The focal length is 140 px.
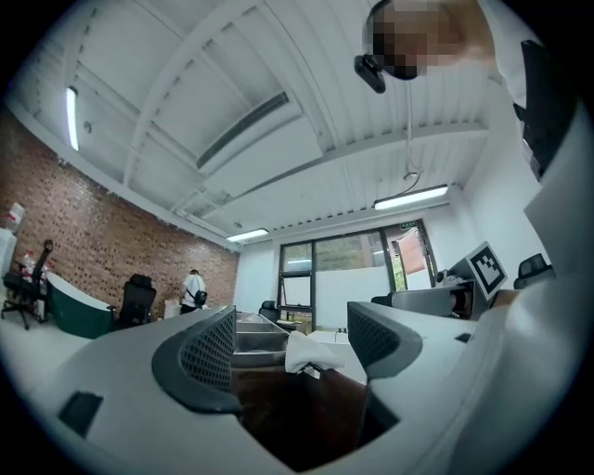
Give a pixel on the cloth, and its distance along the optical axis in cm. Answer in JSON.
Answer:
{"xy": [312, 352], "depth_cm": 27.5}

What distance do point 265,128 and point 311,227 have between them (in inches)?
95.00

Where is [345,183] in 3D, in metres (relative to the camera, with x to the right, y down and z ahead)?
(0.808, -0.862, 2.148)

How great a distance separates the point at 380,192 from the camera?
7.471ft

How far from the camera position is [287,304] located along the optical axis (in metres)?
3.287

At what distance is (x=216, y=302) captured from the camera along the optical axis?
329.3 centimetres

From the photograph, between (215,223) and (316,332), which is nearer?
(316,332)

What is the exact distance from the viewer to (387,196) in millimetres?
2346

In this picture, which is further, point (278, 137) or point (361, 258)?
point (361, 258)

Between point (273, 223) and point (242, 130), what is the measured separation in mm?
2460

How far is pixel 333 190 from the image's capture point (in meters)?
2.330

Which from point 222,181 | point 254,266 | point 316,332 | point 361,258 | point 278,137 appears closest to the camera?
point 278,137

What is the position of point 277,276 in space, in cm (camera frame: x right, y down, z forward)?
(-47.6, 104.6, 351.8)

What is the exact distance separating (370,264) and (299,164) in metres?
2.517

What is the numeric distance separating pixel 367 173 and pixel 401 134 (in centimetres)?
75.5

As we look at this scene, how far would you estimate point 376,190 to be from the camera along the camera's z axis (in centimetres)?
224.4

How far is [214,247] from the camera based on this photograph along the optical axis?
3.579 m

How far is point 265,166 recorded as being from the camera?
1.495 m
